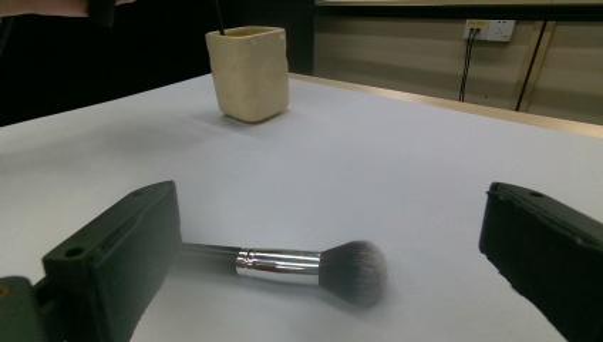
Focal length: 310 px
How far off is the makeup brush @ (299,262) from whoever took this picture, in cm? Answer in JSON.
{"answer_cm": 18.2}

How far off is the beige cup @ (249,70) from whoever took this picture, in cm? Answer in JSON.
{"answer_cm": 37.0}

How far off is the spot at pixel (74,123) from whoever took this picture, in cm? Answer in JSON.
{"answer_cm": 44.9}

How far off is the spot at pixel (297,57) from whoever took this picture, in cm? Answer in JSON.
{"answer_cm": 135.5}

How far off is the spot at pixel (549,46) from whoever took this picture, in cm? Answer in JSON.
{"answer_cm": 113.7}

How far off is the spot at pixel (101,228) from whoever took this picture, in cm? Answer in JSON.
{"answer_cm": 6.3}

